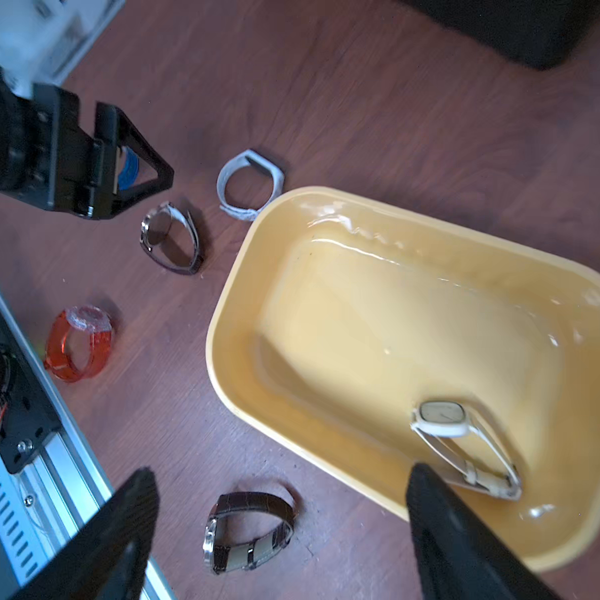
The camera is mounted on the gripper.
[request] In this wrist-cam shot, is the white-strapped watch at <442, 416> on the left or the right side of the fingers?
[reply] right
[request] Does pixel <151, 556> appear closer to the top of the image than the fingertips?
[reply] no
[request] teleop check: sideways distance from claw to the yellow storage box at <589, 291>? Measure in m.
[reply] right by 0.175 m
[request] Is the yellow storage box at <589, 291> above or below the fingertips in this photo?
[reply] above
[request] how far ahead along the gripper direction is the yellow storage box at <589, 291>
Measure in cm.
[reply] 11.5 cm
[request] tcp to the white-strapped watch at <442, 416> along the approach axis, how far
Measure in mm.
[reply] 120 mm
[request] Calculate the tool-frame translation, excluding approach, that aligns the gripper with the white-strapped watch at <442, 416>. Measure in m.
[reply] right by 0.111 m; down by 0.093 m
